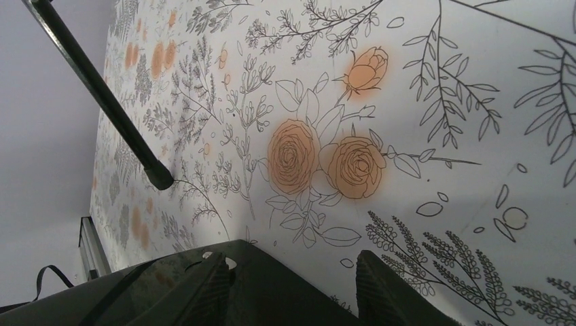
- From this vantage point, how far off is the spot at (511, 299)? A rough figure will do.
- 8 cm.
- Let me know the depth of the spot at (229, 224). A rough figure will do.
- 19 cm.
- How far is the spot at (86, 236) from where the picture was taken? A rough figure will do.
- 63 cm.
